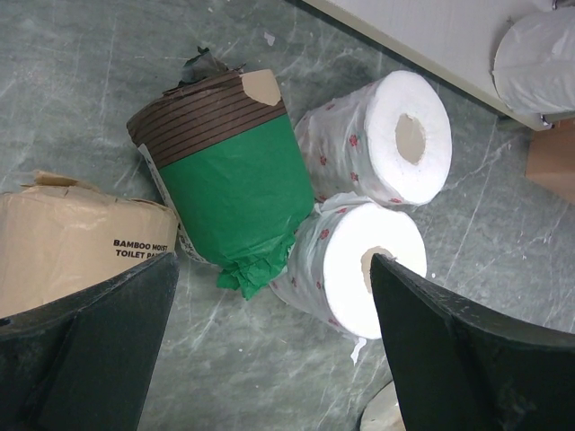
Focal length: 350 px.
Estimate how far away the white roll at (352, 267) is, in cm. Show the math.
Real span ~ 10.2 cm
Endpoints: (324, 321), (385, 208)
Apparent span = sqrt((385 - 324)**2 + (321 - 208)**2) = 128 px
Distance = focal length * real span / apparent span = 350 * 10.2 / 128 = 27.9 cm
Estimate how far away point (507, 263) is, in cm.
56.7
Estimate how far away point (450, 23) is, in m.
0.396
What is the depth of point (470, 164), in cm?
51.8
